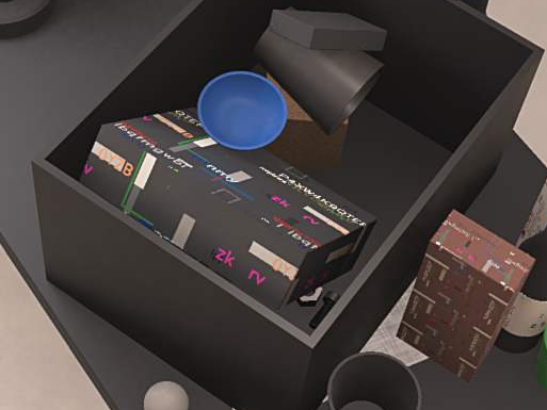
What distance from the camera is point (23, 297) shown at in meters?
2.165

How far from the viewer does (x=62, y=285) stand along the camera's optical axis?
1362mm

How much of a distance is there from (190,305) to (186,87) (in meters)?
0.281

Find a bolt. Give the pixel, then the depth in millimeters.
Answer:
[324, 308], 1368 millimeters

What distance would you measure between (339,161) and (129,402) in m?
0.359

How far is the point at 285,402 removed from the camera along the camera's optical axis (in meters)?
1.231

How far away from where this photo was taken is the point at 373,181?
146.9cm

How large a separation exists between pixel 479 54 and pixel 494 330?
0.939 feet

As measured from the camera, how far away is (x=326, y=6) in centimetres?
145.0

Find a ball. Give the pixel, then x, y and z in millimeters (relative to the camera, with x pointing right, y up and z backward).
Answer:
(165, 404), at (-101, -187, -1273)

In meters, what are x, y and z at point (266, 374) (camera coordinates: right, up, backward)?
(-0.007, -0.152, -1.212)

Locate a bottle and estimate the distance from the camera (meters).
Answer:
(545, 277), 1.251 meters

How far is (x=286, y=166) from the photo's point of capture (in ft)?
4.295

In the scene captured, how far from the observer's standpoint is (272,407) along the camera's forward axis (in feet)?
4.126

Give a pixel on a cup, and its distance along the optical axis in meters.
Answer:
(319, 77), 1.321 meters

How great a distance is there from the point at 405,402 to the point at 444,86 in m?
0.347

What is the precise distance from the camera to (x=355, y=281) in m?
1.154

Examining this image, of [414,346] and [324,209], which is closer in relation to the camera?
[324,209]

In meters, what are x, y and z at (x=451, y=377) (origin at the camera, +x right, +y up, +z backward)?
(0.179, -0.173, -1.357)
